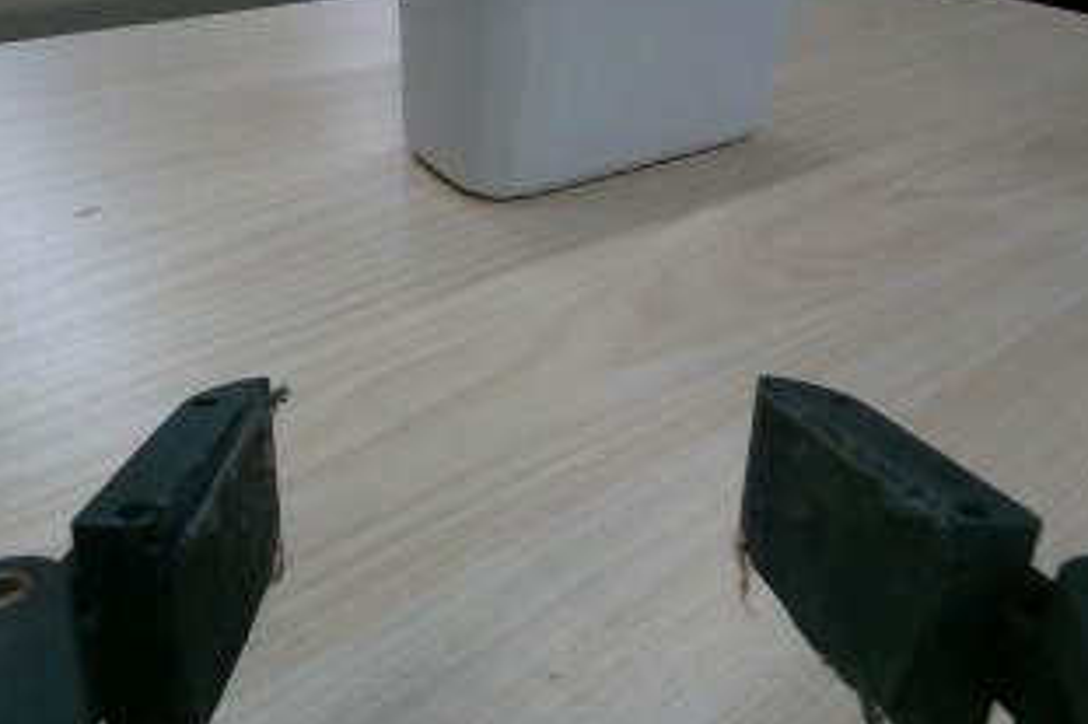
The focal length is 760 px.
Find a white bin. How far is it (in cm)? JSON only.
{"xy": [589, 57], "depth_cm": 23.9}
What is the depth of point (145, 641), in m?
0.068
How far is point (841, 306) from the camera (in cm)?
22.4
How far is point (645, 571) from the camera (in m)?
0.149
